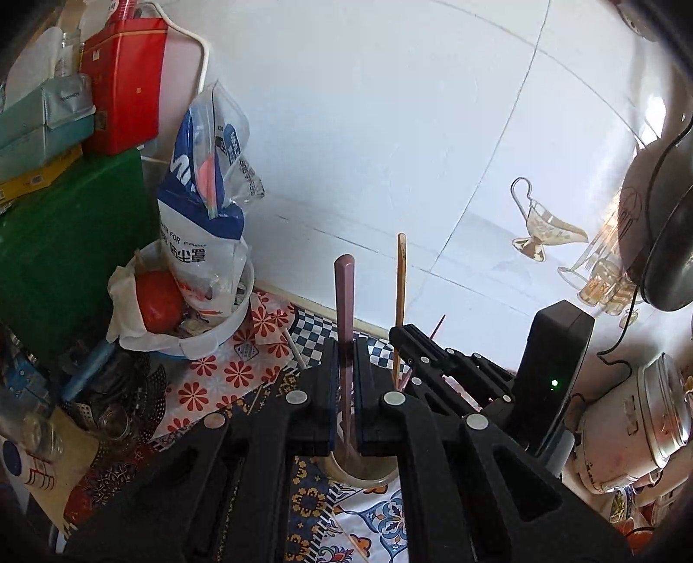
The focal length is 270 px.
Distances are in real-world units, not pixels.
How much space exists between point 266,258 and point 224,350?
0.15 m

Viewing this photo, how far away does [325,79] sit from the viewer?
210mm

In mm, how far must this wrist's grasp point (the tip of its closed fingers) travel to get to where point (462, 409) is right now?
81

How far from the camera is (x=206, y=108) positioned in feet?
0.53

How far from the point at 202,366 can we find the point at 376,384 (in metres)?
0.32

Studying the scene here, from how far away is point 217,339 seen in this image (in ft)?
0.91

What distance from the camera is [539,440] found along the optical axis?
0.08 m

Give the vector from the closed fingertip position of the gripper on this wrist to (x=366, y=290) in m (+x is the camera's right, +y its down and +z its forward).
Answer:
(0.027, -0.019, 0.242)

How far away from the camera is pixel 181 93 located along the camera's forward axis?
23.7 cm

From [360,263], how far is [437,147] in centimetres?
17.5

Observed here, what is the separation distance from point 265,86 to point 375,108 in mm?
124

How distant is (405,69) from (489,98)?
8.3cm

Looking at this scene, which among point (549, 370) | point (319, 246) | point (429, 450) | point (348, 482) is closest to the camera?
point (429, 450)

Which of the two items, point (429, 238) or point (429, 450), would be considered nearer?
point (429, 450)

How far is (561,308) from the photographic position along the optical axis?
0.10 meters

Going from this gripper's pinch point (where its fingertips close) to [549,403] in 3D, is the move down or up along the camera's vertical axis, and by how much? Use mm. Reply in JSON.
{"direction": "down", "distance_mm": 21}

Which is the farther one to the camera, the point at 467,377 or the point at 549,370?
the point at 467,377

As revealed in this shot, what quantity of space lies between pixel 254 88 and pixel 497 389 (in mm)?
367

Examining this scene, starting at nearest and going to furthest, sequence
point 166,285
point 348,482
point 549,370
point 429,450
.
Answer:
point 429,450
point 549,370
point 348,482
point 166,285

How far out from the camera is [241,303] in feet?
1.01

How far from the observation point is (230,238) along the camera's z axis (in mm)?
217

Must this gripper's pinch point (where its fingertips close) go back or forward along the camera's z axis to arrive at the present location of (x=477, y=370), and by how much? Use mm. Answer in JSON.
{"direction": "forward", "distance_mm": 49}

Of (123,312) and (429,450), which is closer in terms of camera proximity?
(429,450)

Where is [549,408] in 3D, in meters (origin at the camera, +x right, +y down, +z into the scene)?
(0.090, 0.058, 0.083)

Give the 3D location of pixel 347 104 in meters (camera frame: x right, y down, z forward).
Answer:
(0.000, -0.173, 0.224)

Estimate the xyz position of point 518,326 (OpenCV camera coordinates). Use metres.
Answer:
(0.258, 0.072, 0.338)

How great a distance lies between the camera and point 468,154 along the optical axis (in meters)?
0.22
